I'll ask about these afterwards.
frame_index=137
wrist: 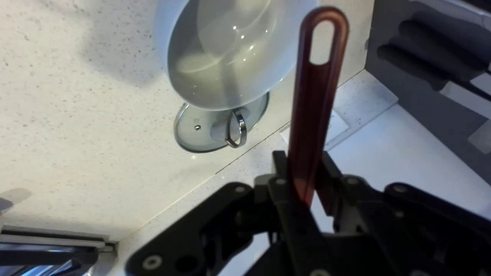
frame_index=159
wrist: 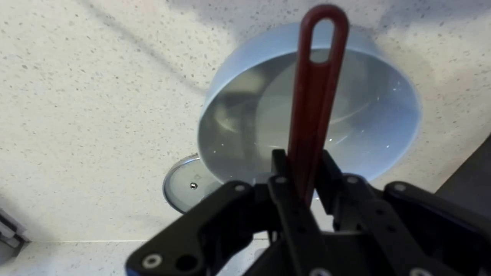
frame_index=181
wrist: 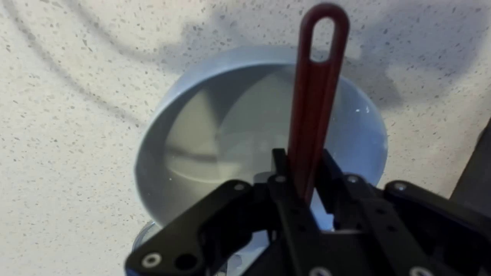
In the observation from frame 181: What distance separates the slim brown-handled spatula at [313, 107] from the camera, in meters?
0.137 metres
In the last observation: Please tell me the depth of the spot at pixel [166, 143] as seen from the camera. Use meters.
0.233 metres
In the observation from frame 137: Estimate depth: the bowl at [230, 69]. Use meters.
0.373 metres
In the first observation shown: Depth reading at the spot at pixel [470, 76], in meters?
0.370 metres
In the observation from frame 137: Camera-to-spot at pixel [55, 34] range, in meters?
0.247 metres
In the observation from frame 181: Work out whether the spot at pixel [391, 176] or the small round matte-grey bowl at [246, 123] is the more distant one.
The spot at pixel [391, 176]
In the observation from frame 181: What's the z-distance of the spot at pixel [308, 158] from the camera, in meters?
0.155 metres
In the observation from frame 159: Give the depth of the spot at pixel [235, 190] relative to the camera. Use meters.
0.118 metres
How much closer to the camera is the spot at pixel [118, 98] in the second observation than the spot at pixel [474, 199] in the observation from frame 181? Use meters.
0.044 metres
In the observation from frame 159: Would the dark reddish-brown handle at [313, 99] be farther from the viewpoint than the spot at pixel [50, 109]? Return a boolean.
False
